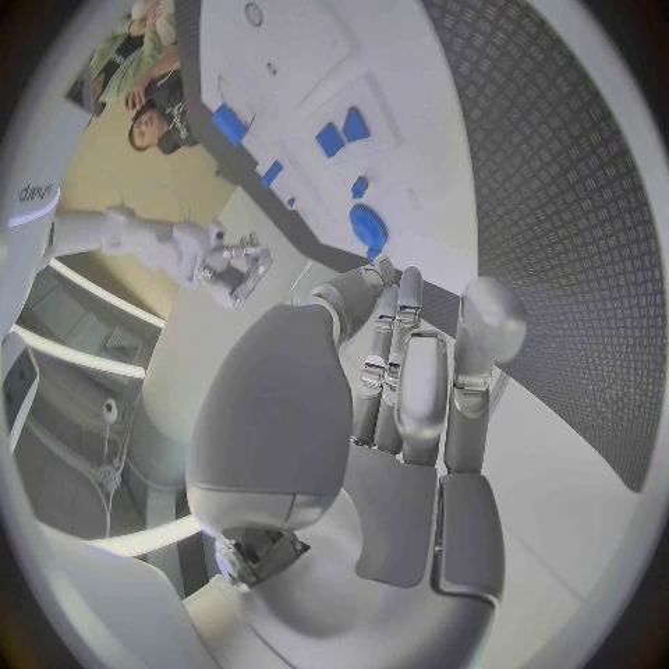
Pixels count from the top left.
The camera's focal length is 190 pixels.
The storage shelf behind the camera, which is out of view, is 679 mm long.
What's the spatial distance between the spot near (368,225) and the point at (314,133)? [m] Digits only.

0.111

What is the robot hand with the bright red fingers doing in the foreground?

The hand in the foreground has grey and silver fingers, not bright red ones, and it is held open above the floor and table area.

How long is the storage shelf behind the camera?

The storage shelf behind the camera is 679 mm long.

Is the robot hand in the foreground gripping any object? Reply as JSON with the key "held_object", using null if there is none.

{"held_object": null}

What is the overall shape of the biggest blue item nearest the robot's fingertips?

Rounded, like an oval disc

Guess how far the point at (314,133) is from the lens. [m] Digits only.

0.159

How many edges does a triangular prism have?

Nine edges

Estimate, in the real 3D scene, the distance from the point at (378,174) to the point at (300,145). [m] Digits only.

0.115

